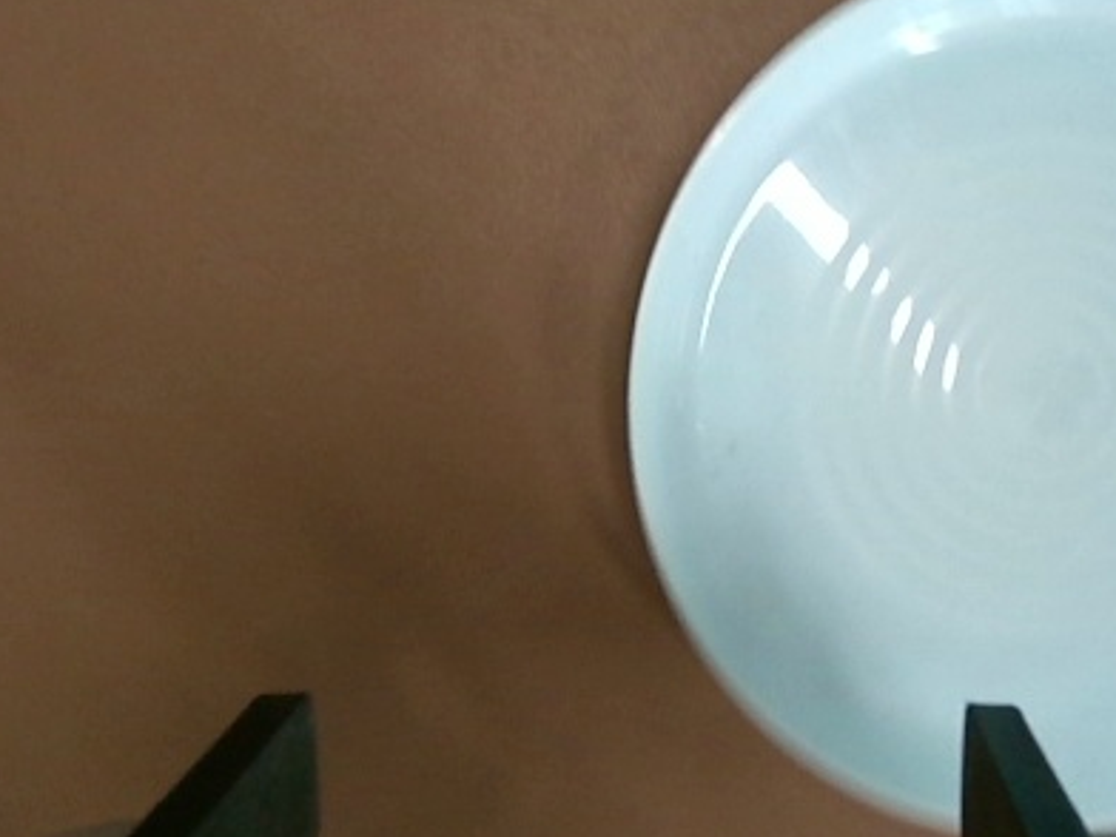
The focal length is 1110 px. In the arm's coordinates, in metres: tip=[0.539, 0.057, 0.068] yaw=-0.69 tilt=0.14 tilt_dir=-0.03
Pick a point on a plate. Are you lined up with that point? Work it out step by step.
Plate: at (1060, 388)
Spot straight below the gripper: (631, 597)
Gap right in the picture ≈ 0.094 m
Gap up in the picture ≈ 0.044 m
Picture right, in the arm's axes = (cos(yaw), sin(yaw)) = (cos(-0.69), sin(-0.69)) = (0.771, -0.637)
Picture up, in the arm's axes = (-sin(yaw), cos(yaw)) = (0.637, 0.771)
Move = gap right · picture right + gap up · picture up = 0.094 · (0.771, -0.637) + 0.044 · (0.637, 0.771) = (0.101, -0.026) m
New position = tip + move = (0.539, 0.057) + (0.101, -0.026) = (0.640, 0.031) m
Length of the move = √(0.101² + (-0.026)²) = 0.104 m
Lined up (within 0.02 m)? 0.104 ≥ 0.02, so no
